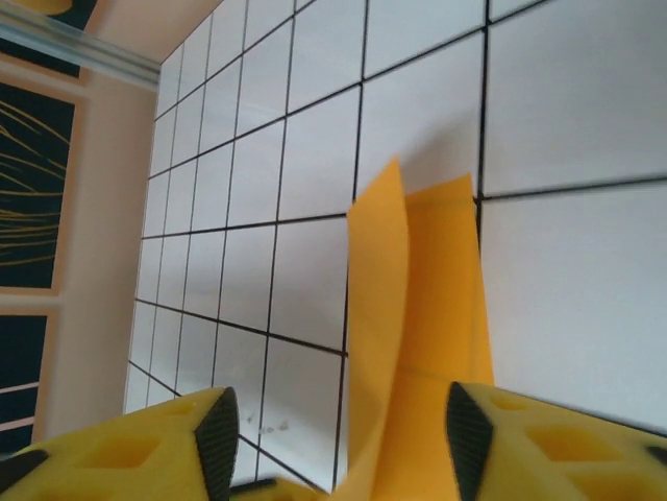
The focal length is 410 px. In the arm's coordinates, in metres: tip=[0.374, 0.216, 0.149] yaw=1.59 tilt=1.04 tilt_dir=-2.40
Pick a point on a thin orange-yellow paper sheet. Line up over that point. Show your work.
Thin orange-yellow paper sheet: at (418, 310)
Going straight down, the gripper lands at: (572, 376)
Gap right in the image ≈ -0.080 m
Gap up in the image ≈ 0.037 m
Image right, in the arm's axes = (cos(yaw), sin(yaw)) = (cos(1.59), sin(1.59)) = (-0.019, 1.000)
Image up, in the arm's axes = (-sin(yaw), cos(yaw)) = (-1.000, -0.019)
Move = gap right * image right + gap up * image up = -0.080 * (-0.019, 1.000) + 0.037 * (-1.000, -0.019) = (-0.035, -0.081) m
Goal = tip + move = (0.374, 0.216) + (-0.035, -0.081) = (0.339, 0.135) m
Distance to move = sqrt((-0.035)^2 + (-0.081)^2) = 0.088 m
Lined up before the move (within 0.02 m)? 0.088 >= 0.02, so no
